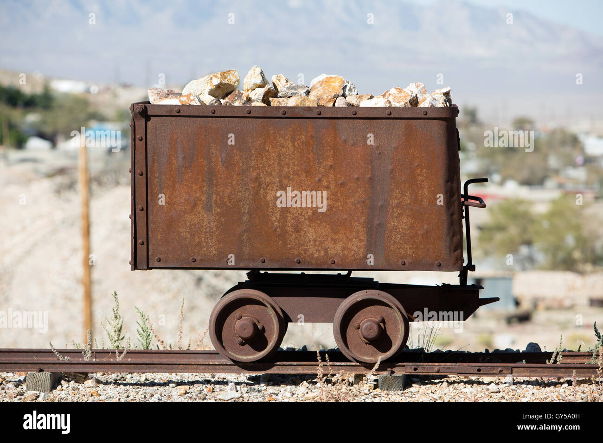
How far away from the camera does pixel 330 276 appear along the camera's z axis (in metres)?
6.15

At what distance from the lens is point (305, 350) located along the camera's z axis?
682 centimetres

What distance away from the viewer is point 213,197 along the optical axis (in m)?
5.64

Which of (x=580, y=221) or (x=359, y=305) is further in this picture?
(x=580, y=221)

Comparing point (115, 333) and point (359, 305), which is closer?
point (359, 305)

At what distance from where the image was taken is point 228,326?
588 cm

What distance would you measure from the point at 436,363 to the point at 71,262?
22.9 metres

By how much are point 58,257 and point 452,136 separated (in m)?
24.3

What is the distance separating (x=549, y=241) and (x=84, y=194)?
1603 inches

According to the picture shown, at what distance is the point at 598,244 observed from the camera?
49.2 meters

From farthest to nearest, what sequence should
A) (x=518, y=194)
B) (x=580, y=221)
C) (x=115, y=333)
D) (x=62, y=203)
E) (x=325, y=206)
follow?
1. (x=518, y=194)
2. (x=580, y=221)
3. (x=62, y=203)
4. (x=115, y=333)
5. (x=325, y=206)

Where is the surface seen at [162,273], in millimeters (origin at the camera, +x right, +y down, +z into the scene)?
(-5158, 1914, 23078)

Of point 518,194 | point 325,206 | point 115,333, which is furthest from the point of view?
point 518,194

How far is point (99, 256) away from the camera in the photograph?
25.4m

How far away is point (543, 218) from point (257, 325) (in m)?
47.9

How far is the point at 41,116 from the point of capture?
68.9 meters

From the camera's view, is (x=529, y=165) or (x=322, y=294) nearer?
(x=322, y=294)

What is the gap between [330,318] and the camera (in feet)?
19.4

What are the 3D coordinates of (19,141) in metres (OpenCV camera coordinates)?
(-25.36, -7.19, 56.03)

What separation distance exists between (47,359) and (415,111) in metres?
4.35

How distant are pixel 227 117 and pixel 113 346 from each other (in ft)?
10.1

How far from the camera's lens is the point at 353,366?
589 cm

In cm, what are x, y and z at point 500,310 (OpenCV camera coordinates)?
(1262, 566, 3950)
